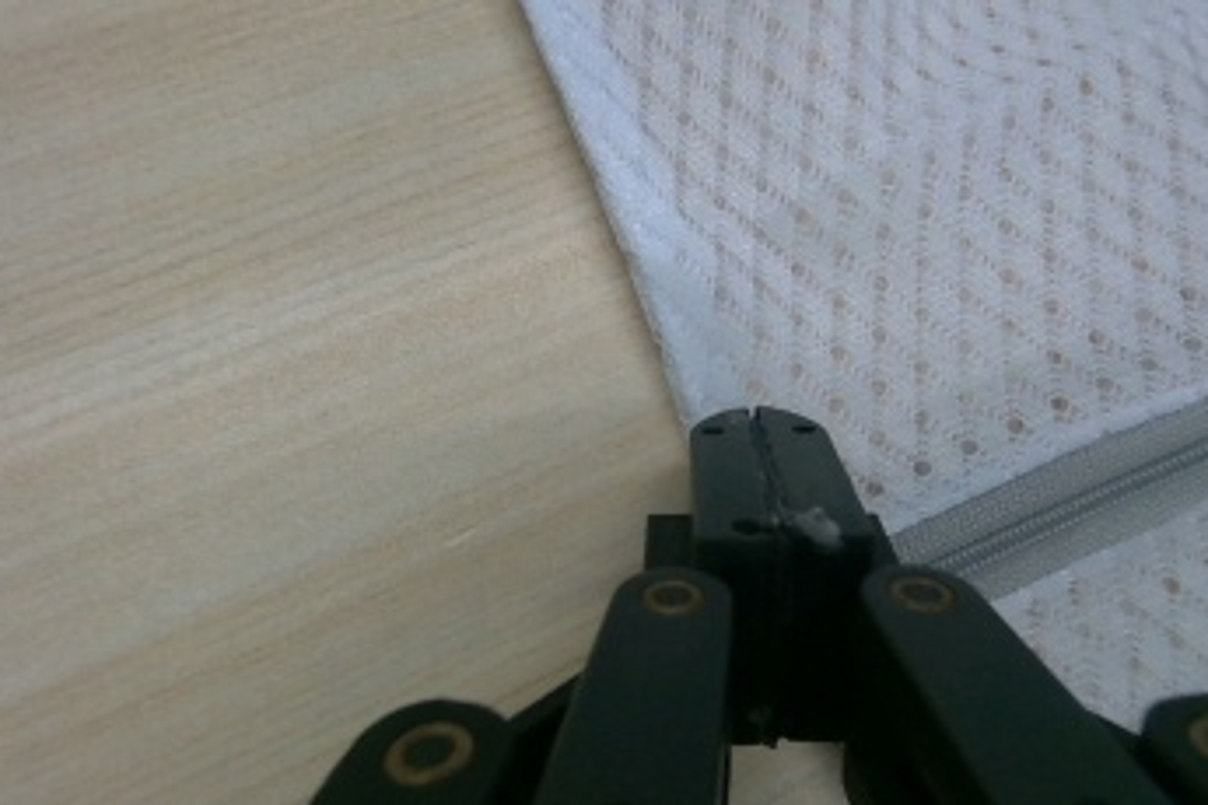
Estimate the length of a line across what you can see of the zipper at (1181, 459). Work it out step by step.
True span ~ 1.7 cm
Endpoints: (1160, 414), (1201, 500)
Apparent span = sqrt((1201 - 1160)**2 + (500 - 414)**2) = 95 px
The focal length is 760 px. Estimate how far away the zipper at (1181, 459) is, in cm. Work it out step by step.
Distance from the camera = focal length * true span / apparent span = 760 * 1.7 / 95 = 13.6 cm
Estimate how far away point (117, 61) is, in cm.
10.7
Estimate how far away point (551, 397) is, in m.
0.113
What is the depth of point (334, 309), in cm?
10.9
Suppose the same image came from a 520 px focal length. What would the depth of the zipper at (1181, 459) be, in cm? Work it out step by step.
Distance from the camera = focal length * true span / apparent span = 520 * 1.7 / 95 = 9.3 cm
